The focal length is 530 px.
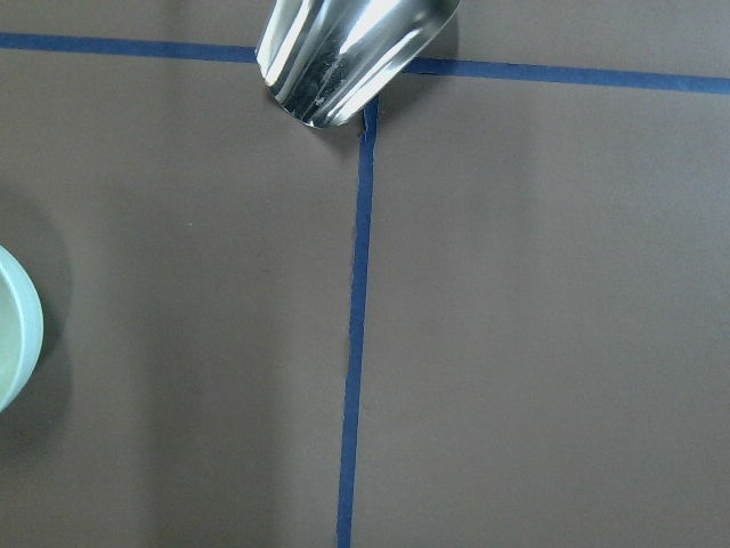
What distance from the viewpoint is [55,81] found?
338 millimetres

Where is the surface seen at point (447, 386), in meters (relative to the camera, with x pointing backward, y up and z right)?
(-0.356, -0.077, 0.055)

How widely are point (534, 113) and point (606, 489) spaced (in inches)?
10.20

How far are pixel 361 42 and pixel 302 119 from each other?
2.28 inches

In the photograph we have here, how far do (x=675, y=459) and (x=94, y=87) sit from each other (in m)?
0.461

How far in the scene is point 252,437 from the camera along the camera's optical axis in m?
0.357

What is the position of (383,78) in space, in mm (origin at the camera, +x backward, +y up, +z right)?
(-317, 116, 10)

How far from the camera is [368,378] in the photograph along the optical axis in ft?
1.165

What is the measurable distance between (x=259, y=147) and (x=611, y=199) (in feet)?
0.768

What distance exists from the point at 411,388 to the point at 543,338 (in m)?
0.095

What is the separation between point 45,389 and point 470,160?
0.322 metres

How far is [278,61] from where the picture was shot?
327 mm

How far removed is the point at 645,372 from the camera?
0.357 meters

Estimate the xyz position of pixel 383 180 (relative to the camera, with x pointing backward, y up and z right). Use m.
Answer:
(-0.346, 0.060, 0.011)

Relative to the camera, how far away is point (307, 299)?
1.151ft

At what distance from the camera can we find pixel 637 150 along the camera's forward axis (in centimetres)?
34.6

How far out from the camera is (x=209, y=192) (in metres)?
0.345

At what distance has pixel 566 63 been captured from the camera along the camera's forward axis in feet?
1.121
